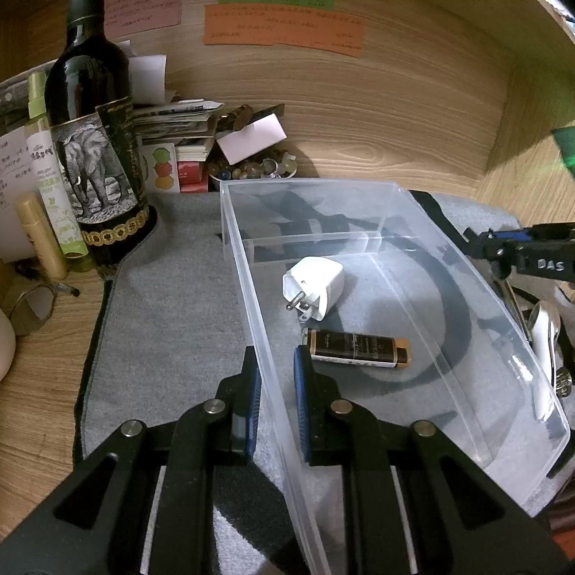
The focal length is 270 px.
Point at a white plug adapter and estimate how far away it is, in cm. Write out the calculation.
Pixel: (314, 288)
Edge pixels: (313, 256), (313, 320)
Size in the image = 320 - 256 = 64 px
True size ~ 4.7 cm
Depth = focal length * true size / size in the image = 270 * 4.7 / 64 = 19.8 cm
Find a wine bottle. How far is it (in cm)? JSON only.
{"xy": [97, 168], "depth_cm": 14.9}
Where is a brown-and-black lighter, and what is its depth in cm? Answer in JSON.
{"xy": [358, 350], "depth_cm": 17.5}
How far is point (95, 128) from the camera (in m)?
0.129
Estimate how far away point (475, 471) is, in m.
0.043
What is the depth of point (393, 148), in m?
0.366
